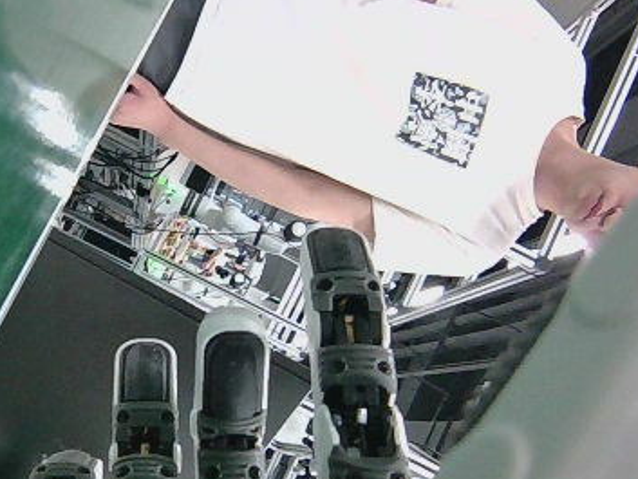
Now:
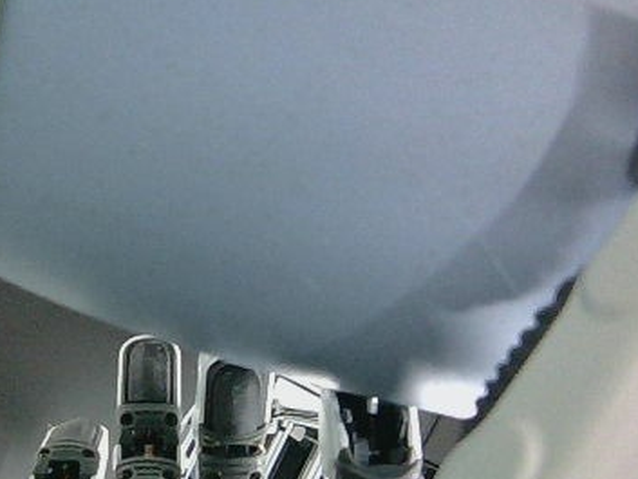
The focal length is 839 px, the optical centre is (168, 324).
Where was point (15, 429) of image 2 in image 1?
hidden
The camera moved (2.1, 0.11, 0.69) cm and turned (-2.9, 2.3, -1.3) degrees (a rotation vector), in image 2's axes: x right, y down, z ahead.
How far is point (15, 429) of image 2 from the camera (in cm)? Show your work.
In image 1: hidden, so can't triangulate
Estimated depth ≈ 61.7 cm
